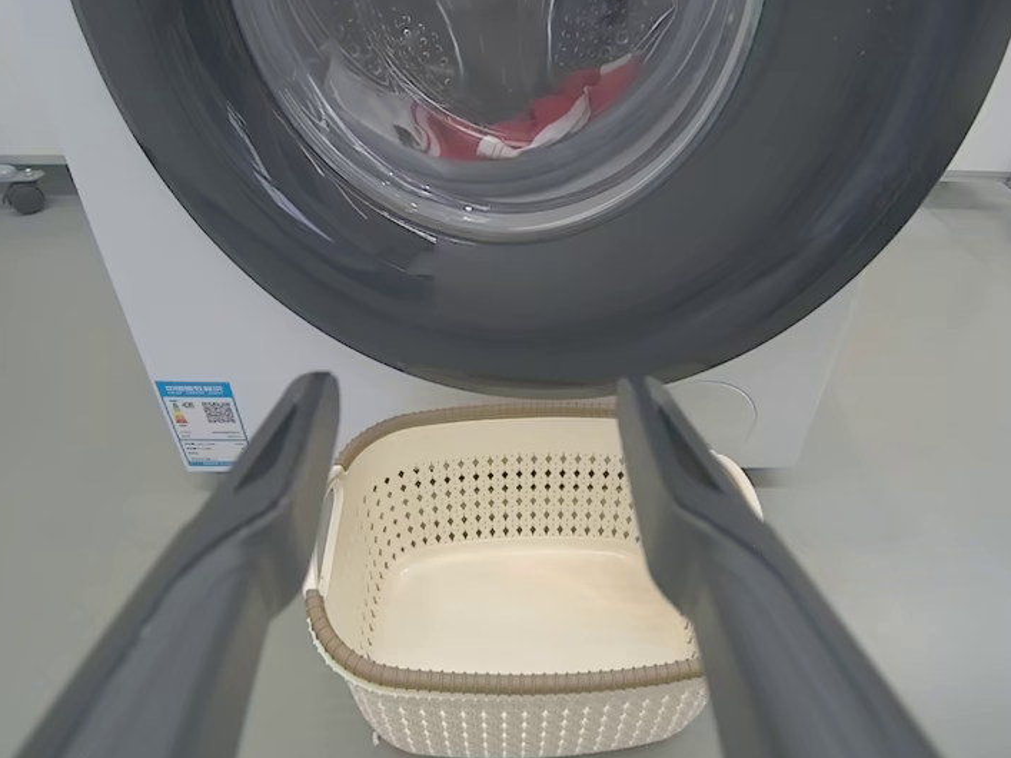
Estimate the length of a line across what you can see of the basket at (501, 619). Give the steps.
Physical span ≈ 22.4 cm
Endpoints: (469, 408), (523, 757)
Span in pixels = √((523 − 469)² + (757 − 408)²) = 353 px
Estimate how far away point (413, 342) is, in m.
0.41
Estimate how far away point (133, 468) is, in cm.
66.2
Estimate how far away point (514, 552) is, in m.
0.56
